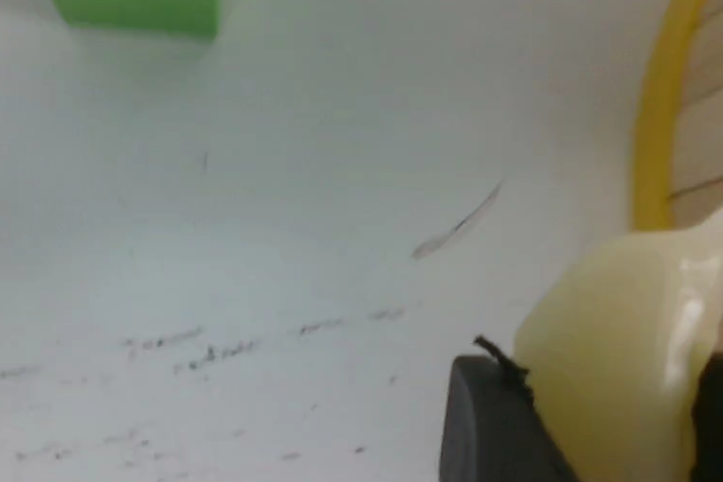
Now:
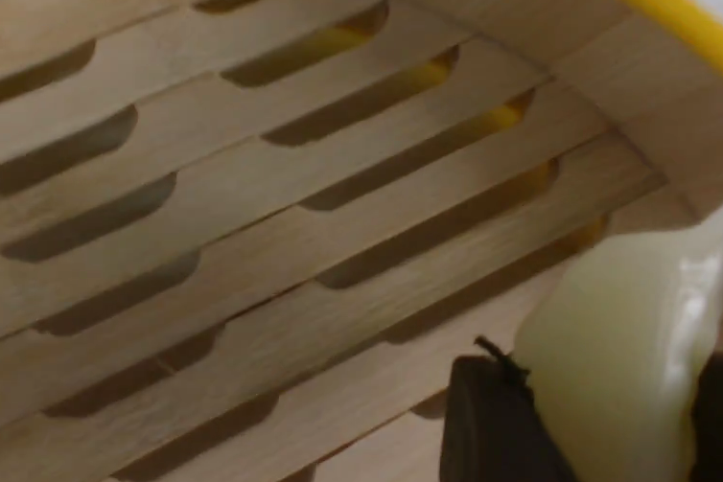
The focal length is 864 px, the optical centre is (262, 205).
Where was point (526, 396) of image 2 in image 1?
on the gripper
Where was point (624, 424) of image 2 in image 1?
moved
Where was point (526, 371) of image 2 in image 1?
on the gripper
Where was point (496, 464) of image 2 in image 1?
on the gripper
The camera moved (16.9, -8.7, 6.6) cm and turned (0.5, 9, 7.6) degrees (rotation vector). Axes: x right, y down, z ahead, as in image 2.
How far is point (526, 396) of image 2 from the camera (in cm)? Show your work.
Match in image 1: it moves with the camera, so can't triangulate
Depth ~ 10.4 cm
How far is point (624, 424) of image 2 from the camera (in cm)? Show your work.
Match in image 1: it moved, so can't triangulate
Depth ~ 10.6 cm
